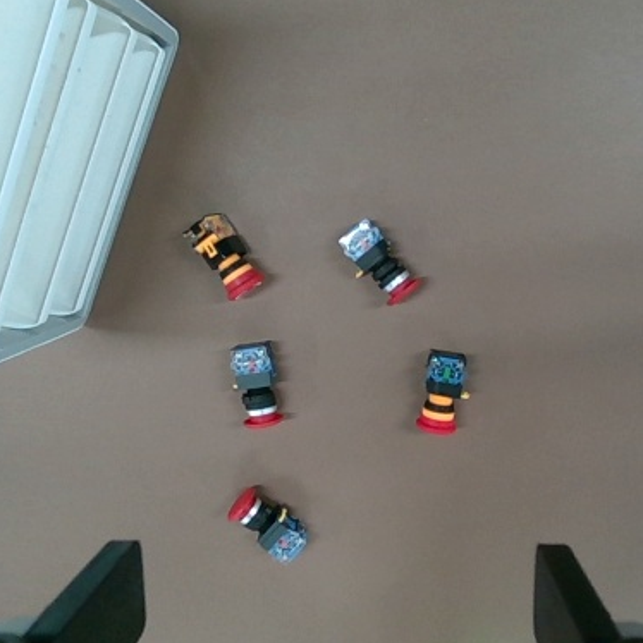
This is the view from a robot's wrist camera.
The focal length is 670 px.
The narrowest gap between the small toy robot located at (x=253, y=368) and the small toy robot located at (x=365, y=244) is 102 mm.
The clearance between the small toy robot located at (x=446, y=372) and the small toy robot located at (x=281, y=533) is 158 mm.
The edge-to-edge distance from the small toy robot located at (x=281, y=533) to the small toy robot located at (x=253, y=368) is 66 mm.
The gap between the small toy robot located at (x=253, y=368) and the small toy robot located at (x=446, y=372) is 130 mm.
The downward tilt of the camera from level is 78°.
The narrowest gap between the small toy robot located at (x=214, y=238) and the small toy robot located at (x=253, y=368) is 43 mm.
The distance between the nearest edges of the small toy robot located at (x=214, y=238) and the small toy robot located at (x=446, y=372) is 165 mm.
